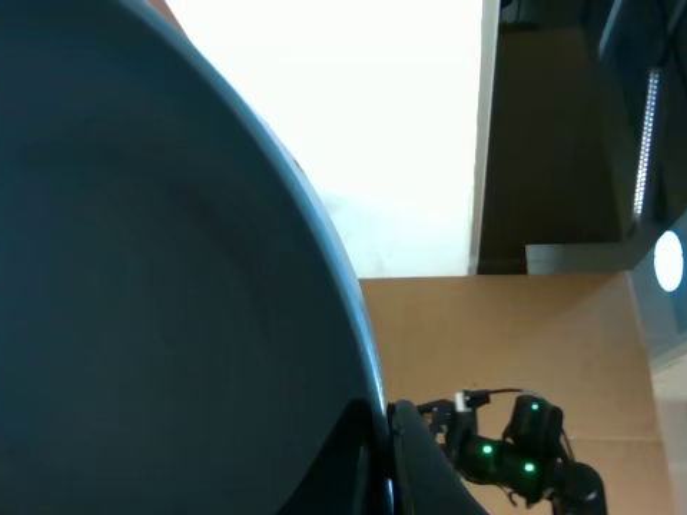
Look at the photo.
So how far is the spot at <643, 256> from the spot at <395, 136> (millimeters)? 1932
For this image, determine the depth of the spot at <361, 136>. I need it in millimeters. 753
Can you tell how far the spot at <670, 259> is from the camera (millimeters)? 2003
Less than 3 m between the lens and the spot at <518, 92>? Yes.
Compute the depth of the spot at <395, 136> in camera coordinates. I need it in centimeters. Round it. 75
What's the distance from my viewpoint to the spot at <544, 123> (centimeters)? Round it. 142
